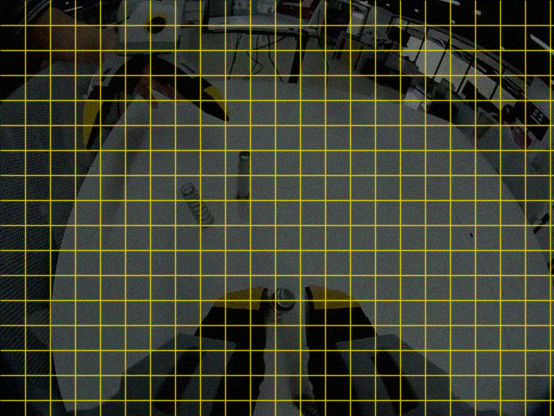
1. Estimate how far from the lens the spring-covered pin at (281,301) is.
In camera coordinates, the spring-covered pin at (281,301) has a depth of 121 millimetres.
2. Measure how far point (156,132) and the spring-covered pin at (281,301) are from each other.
Going straight from point (156,132) to the spring-covered pin at (281,301) covers 296 millimetres.
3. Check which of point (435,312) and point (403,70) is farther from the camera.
When point (435,312) and point (403,70) are compared by camera distance, the farther is point (403,70).
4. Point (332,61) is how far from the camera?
Measured from the camera, point (332,61) is 3806 millimetres away.
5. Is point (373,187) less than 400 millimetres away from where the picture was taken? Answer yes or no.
Yes.
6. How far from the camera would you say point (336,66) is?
Measured from the camera, point (336,66) is 3686 millimetres away.
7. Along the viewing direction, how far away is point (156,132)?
Point (156,132) is at a depth of 275 millimetres.
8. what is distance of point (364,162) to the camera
The depth of point (364,162) is 305 millimetres.
